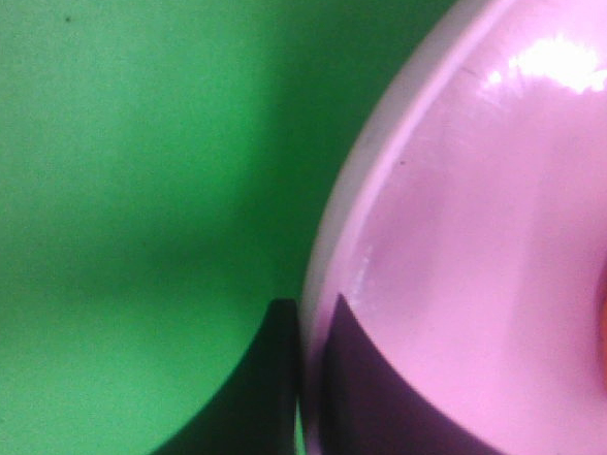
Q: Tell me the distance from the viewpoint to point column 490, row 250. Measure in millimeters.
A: 133
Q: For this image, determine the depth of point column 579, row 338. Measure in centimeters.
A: 15.1
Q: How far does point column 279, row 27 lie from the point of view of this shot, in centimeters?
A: 11.3
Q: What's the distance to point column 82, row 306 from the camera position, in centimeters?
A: 12.5
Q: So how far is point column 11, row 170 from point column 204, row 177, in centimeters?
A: 4.1
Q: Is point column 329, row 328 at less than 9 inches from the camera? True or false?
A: True
